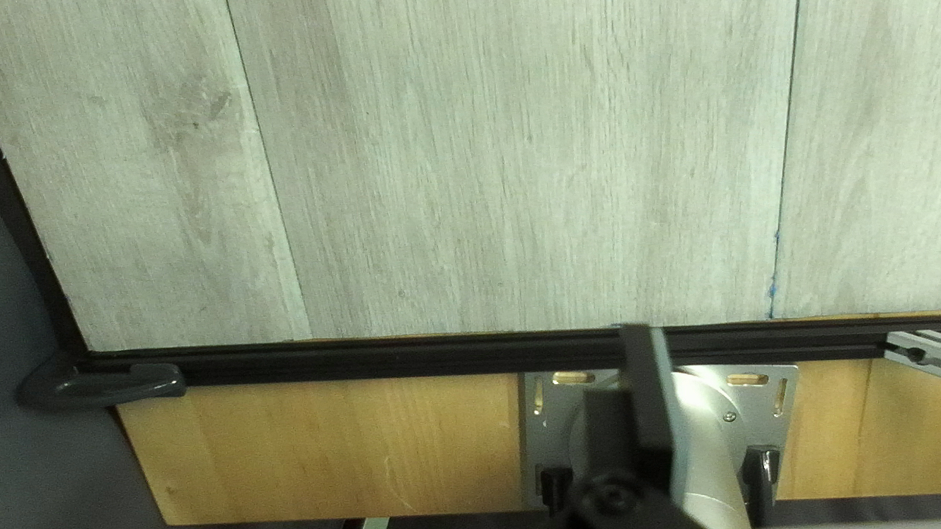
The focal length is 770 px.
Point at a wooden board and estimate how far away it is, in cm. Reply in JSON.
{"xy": [522, 126], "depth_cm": 44.5}
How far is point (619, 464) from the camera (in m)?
0.117
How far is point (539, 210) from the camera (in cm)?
47.0
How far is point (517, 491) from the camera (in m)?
0.581
